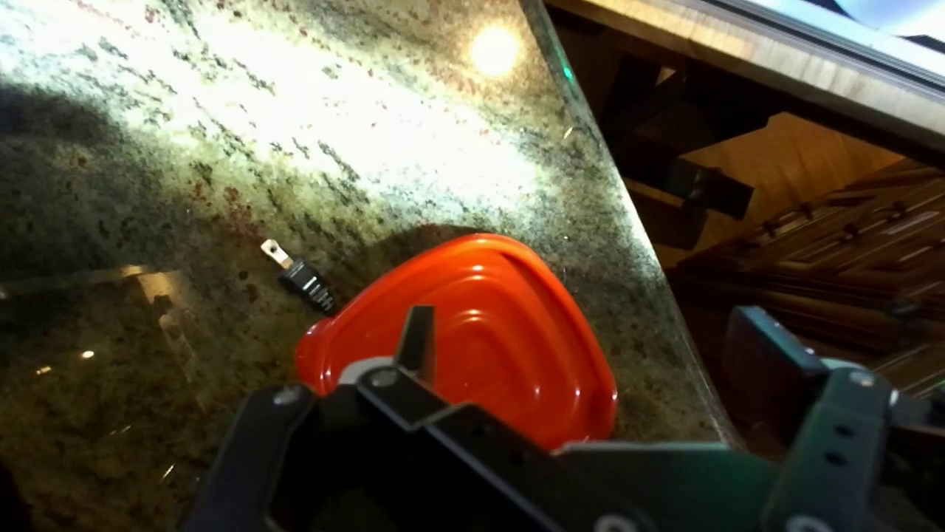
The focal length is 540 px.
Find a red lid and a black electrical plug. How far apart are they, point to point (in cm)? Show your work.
Red lid: pixel (520, 357), depth ~ 31.4 cm
Black electrical plug: pixel (300, 278), depth ~ 29.4 cm
Gap in the image plane ~ 13.0 cm
Depth gap = 31.4 - 29.4 = 2.0 cm
Straight-line distance = sqrt(gap in the image plane**2 + depth gap**2) = sqrt(13.0**2 + 2.0**2) = 13.2 cm
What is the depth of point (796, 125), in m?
1.190
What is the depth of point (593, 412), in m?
0.314
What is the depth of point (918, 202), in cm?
79.1
